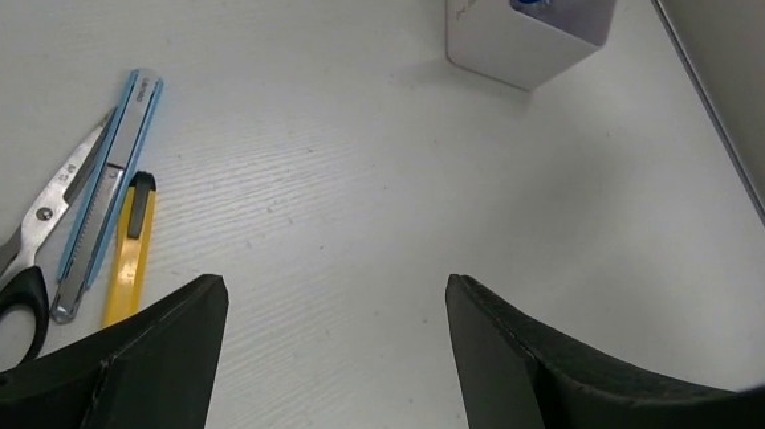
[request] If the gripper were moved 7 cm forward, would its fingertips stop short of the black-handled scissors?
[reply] No.
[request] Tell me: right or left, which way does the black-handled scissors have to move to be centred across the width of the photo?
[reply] Right.
